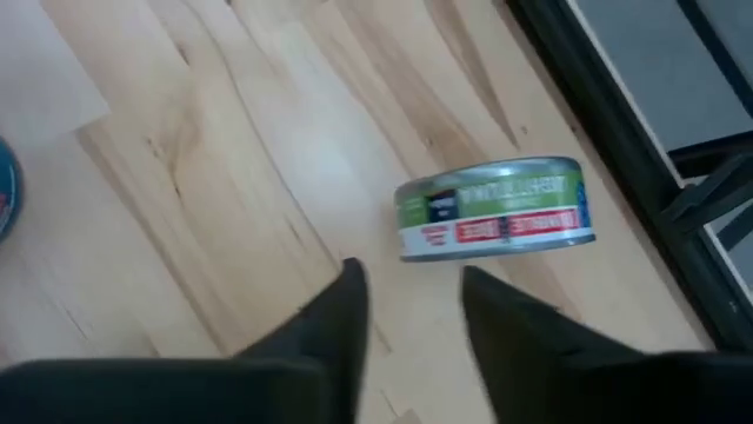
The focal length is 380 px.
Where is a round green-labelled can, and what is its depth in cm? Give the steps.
Location: (506, 206)
Endpoints: (398, 220), (586, 198)
Size in the image = sqrt((586 - 398)^2 + (220 - 198)^2) = 189 px
True size: about 6.9 cm
Distance from the camera = focal length * true size / size in the image = 380 * 6.9 / 189 = 13.9 cm
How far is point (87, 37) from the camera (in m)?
0.190
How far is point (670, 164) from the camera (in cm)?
22.2
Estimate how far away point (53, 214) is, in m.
0.180
